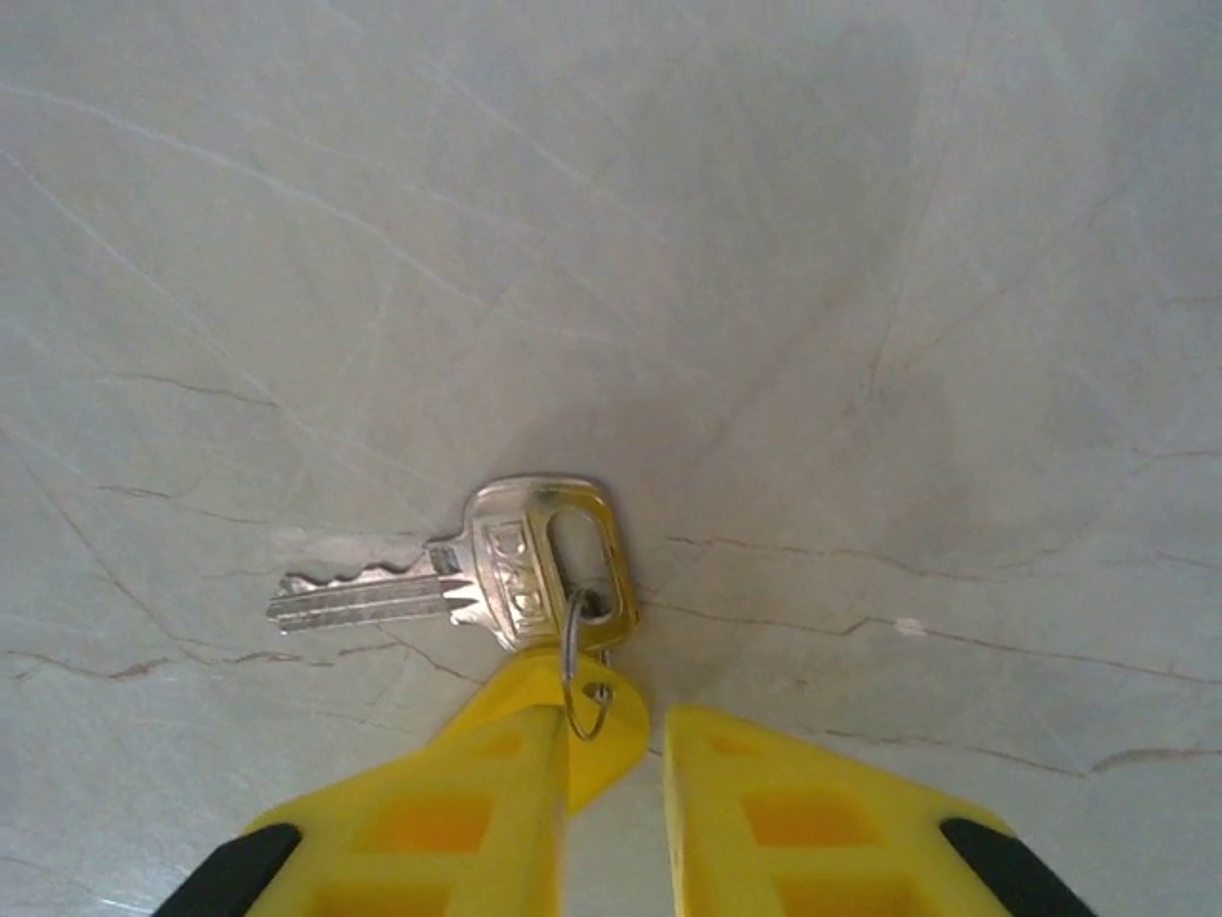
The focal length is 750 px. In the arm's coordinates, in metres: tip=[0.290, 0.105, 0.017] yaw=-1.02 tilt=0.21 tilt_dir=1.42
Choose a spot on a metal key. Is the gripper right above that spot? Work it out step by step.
Metal key: at (499, 577)
Spot straight below the gripper: (621, 712)
Error right in the picture ≈ -0.016 m
Error up in the picture ≈ 0.017 m
Picture right, in the arm's axes = (cos(yaw), sin(yaw)) = (cos(-1.02), sin(-1.02)) = (0.523, -0.852)
Picture up, in the arm's axes = (-sin(yaw), cos(yaw)) = (0.852, 0.523)
Move = error right × picture right + error up × picture up = -0.016 × (0.523, -0.852) + 0.017 × (0.852, 0.523) = (0.006, 0.023) m
Goal = tip + move = (0.290, 0.105) + (0.006, 0.023) = (0.296, 0.128) m
Length of the move = √(0.006² + 0.023²) = 0.024 m
Lined up (within 0.02 m)? 0.024 ≥ 0.02, so no
